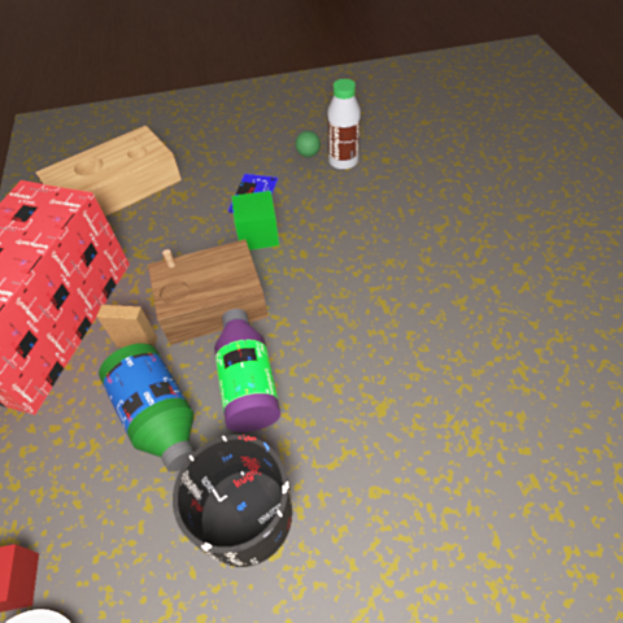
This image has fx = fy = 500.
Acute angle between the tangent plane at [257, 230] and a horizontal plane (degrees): 90 degrees
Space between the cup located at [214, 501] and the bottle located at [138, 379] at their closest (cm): 2.3 centimetres
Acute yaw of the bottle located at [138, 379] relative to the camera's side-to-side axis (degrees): 56 degrees
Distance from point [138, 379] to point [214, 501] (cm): 14.2 centimetres
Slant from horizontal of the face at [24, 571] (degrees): 90 degrees
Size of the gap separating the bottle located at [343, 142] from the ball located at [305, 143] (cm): 1.4 centimetres
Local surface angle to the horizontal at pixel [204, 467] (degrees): 89 degrees
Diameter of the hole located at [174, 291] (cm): 3.4 centimetres
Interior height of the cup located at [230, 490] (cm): 8.0 centimetres
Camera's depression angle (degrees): 54 degrees
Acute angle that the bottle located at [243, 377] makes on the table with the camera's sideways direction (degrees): 77 degrees
